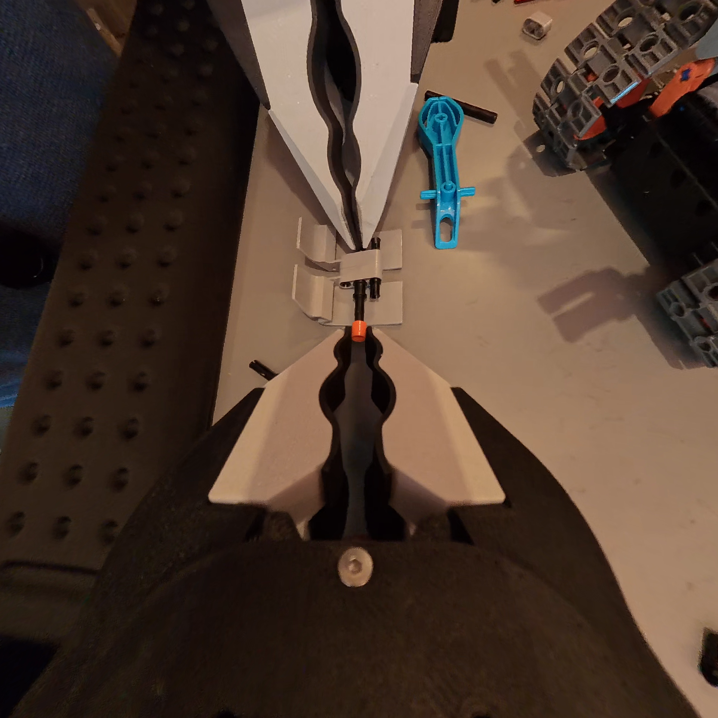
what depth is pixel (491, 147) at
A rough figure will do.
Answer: 18 cm
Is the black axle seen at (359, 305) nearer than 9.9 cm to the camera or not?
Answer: no
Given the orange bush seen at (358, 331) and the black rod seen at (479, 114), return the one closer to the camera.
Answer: the orange bush
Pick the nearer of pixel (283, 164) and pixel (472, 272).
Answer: pixel (472, 272)
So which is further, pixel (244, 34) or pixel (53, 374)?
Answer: pixel (53, 374)
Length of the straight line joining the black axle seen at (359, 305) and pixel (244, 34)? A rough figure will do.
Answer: 11 cm
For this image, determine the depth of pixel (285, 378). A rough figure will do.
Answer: 10 cm
